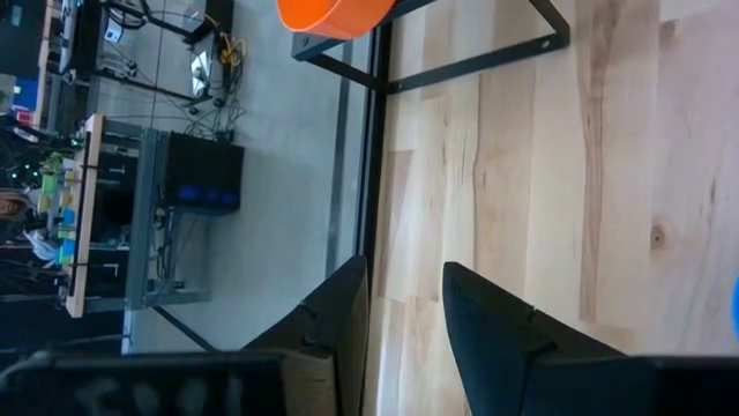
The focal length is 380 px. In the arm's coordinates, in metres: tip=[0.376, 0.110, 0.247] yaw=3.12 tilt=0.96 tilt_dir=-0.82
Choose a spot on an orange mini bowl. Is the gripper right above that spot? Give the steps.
Orange mini bowl: pixel (340, 19)
Where the gripper would land: (618, 299)
Error right in the image: about -0.098 m
Error up in the image: about 0.192 m
Image right, in the arm's axes = (cos(yaw), sin(yaw)) = (cos(3.12), sin(3.12)) = (-1.000, 0.022)
Image up, in the arm's axes = (-sin(yaw), cos(yaw)) = (-0.022, -1.000)
Move = error right * image right + error up * image up = -0.098 * (-1.000, 0.022) + 0.192 * (-0.022, -1.000) = (0.094, -0.194) m
Target = tip + move = (0.376, 0.110) + (0.094, -0.194) = (0.470, -0.084) m
Distance to move = sqrt(0.094^2 + (-0.194)^2) = 0.216 m
Lined up (within 0.02 m)? 0.216 >= 0.02, so no
